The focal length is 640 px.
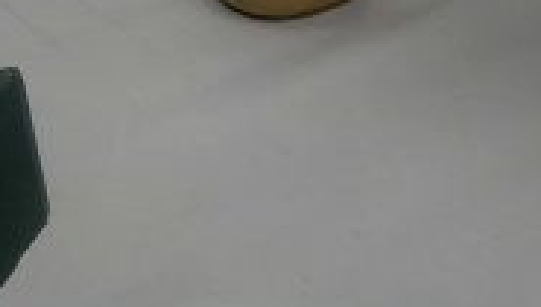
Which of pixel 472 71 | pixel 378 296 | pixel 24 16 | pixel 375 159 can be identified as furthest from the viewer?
pixel 24 16

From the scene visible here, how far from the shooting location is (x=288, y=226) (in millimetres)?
194

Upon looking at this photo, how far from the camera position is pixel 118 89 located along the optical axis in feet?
0.83

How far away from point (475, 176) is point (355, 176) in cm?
4.2

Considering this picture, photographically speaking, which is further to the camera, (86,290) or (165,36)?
(165,36)

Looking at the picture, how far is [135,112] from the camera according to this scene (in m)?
0.24

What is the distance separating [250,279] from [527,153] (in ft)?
0.38

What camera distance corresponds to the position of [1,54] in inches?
10.75

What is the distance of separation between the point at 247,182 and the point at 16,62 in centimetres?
12.1

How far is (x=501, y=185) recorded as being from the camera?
21.1 cm

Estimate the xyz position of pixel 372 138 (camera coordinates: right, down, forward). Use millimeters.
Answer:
(38, -5, 230)

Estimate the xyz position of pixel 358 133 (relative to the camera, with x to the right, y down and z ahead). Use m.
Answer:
(0.033, -0.008, 0.232)

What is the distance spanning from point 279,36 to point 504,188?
12.9cm

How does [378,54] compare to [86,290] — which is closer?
[86,290]

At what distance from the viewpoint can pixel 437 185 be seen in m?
0.21

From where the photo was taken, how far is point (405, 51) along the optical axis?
282 millimetres

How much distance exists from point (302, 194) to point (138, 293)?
6.0 centimetres

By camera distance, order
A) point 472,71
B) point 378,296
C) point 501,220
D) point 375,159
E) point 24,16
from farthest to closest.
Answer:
point 24,16 > point 472,71 > point 375,159 > point 501,220 > point 378,296

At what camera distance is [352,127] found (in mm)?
235

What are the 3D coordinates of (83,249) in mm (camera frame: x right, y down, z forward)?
(-53, 27, 187)

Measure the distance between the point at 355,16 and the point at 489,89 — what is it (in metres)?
0.08

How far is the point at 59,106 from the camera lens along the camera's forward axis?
243mm

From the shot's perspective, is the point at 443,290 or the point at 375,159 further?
the point at 375,159
